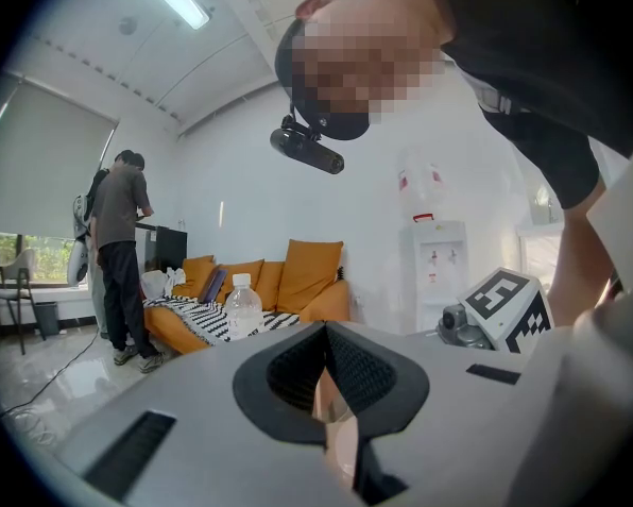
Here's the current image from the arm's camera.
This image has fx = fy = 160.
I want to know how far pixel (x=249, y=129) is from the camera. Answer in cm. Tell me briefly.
The camera is separated from pixel (x=249, y=129) by 153.9 cm.
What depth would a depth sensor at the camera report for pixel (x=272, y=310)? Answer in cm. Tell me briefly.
From the lens, pixel (x=272, y=310) is about 100.4 cm away.
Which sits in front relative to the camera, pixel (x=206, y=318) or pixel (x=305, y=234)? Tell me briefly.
In the depth comparison of pixel (x=206, y=318) and pixel (x=305, y=234), the closer one is pixel (x=206, y=318).
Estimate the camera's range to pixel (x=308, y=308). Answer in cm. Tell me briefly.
The z-distance from the camera to pixel (x=308, y=308) is 49.8 cm.
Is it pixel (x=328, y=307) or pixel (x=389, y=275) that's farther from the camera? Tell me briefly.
Depth comparison of pixel (x=328, y=307) and pixel (x=389, y=275): the farther is pixel (x=389, y=275).
